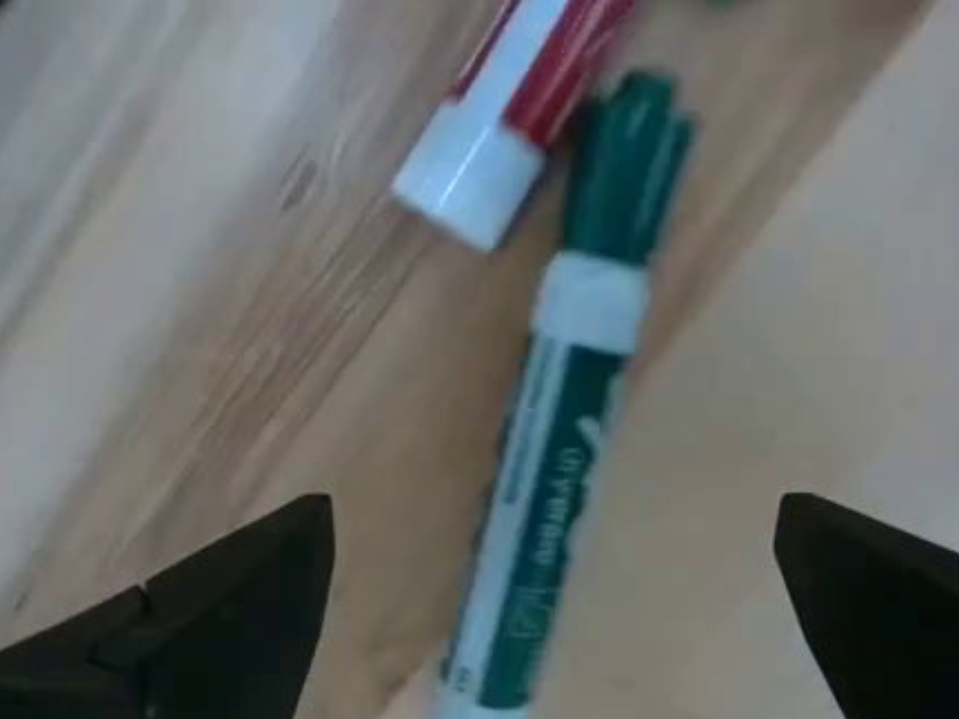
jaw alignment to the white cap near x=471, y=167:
Left 1 cm, then up 5 cm.
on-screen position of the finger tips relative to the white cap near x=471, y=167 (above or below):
Below.
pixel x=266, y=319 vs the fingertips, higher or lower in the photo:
Higher.
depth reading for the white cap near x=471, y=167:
10 cm.
